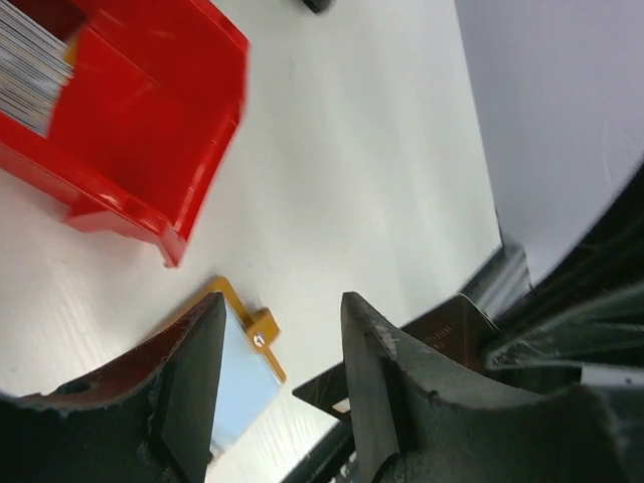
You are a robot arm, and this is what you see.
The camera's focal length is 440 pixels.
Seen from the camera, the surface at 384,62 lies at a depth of 474 millimetres.
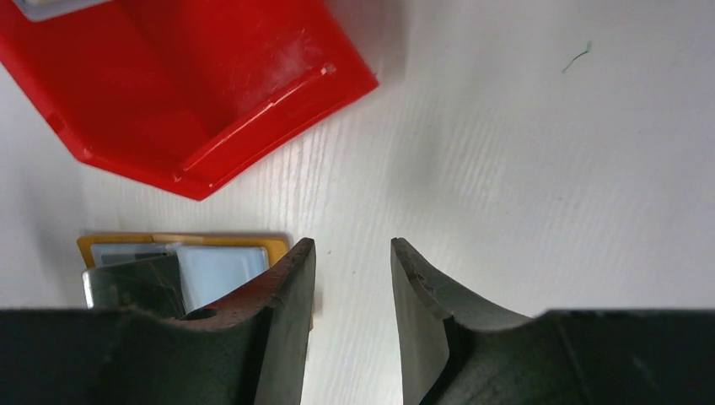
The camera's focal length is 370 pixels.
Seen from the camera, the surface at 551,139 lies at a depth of 193 millimetres.
